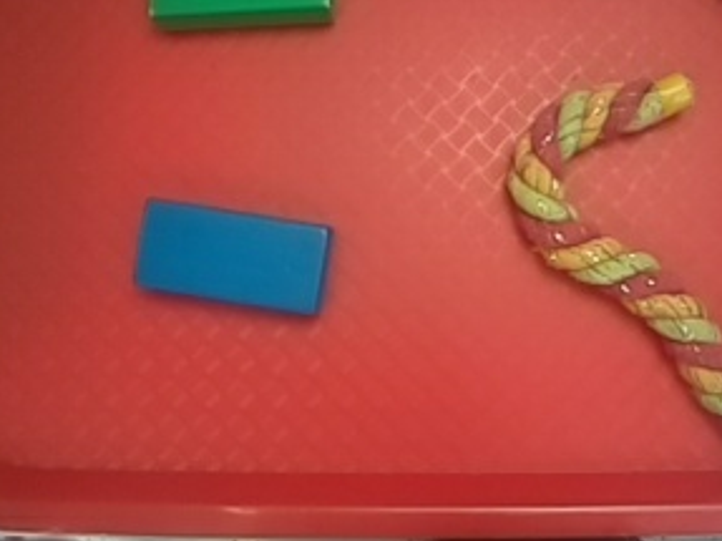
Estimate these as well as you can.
Could you tell me how far apart the blue block seen at (237, 257) and the red tray seen at (449, 429) really are? -> approx. 8.5 centimetres
how far is it the spot at pixel (41, 343) to the spot at pixel (559, 434) -> approx. 16.8 centimetres
Report the point-to-point distance between the spot at pixel (235, 217) and the spot at pixel (459, 290). -> approx. 7.3 centimetres
What's the as-the-crow-flies distance from the spot at pixel (54, 303) to the spot at pixel (511, 426)? -> approx. 15.2 centimetres
